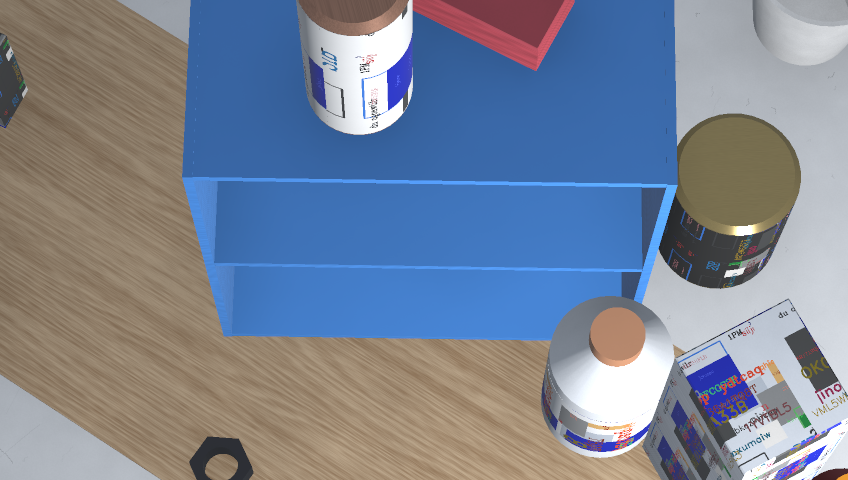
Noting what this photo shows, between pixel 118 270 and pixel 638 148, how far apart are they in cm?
40.6

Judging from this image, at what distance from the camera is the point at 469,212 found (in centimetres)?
136.4

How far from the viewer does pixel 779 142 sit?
4.643ft

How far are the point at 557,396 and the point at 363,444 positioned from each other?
0.137 meters

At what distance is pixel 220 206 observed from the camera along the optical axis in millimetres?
1365

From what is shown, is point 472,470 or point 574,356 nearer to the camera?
point 574,356

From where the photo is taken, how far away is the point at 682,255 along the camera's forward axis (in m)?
1.467

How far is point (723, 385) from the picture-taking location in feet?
4.196

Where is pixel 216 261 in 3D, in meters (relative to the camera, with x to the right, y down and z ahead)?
(-0.113, 0.012, 1.355)

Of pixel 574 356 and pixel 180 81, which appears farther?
pixel 180 81

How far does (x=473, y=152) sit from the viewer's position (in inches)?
48.32

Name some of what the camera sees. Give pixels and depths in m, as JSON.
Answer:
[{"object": "bottle", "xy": [605, 375], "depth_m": 1.359}, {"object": "can", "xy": [729, 200], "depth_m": 1.404}]

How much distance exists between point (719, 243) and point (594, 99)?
213mm

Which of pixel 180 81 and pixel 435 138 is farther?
pixel 180 81

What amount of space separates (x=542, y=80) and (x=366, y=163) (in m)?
0.098

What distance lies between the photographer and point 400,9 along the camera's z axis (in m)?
1.109

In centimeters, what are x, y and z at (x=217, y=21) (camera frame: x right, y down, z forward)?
(-10.4, -11.0, 124.9)

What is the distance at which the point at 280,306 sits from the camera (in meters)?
1.492
